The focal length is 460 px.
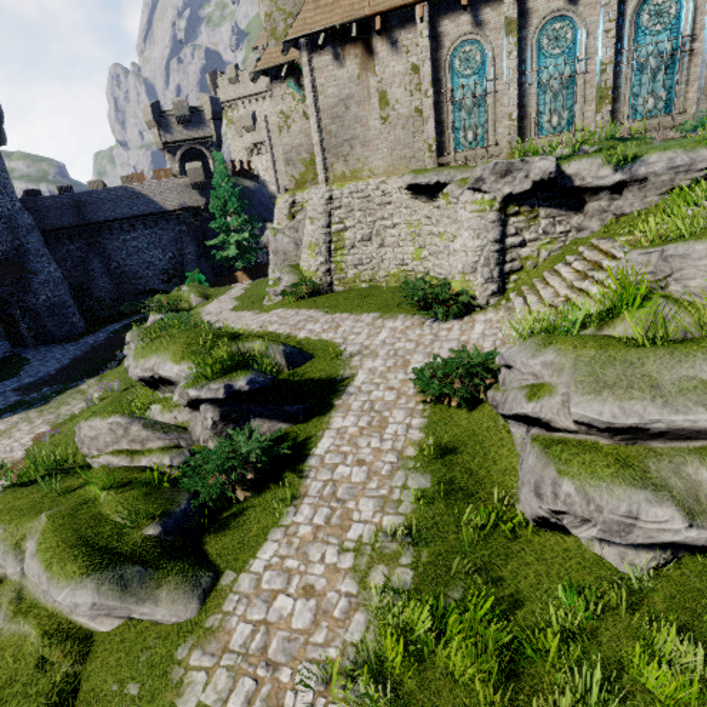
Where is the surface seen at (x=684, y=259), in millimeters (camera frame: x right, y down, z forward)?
(4769, -1357, 6931)

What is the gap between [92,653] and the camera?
18.8ft

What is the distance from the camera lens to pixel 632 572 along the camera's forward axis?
19.4ft

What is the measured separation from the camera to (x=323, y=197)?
20233 millimetres

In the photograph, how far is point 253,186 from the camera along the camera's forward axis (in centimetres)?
4566

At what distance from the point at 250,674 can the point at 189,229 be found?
41624mm

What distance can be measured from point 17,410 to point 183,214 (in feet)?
85.0

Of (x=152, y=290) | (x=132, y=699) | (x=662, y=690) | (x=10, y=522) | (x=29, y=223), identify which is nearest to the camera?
(x=662, y=690)

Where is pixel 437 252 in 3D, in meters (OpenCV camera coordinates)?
(3.20, -3.90, 17.95)

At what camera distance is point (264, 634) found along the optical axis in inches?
222

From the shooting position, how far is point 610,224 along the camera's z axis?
14.2 meters

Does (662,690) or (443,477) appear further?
(443,477)

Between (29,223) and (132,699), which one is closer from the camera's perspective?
(132,699)

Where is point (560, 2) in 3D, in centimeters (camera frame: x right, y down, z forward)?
(701, -1198, 1632)

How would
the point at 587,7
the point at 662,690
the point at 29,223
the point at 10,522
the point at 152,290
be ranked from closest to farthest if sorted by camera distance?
the point at 662,690 → the point at 10,522 → the point at 587,7 → the point at 29,223 → the point at 152,290

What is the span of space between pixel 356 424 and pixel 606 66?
1556cm

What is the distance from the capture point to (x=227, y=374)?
30.3ft

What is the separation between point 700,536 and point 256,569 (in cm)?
558

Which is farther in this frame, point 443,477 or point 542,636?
point 443,477

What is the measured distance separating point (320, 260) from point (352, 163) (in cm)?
434

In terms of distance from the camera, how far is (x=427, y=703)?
4797 mm

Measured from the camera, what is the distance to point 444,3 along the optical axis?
17.2m

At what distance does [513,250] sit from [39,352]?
3194 cm
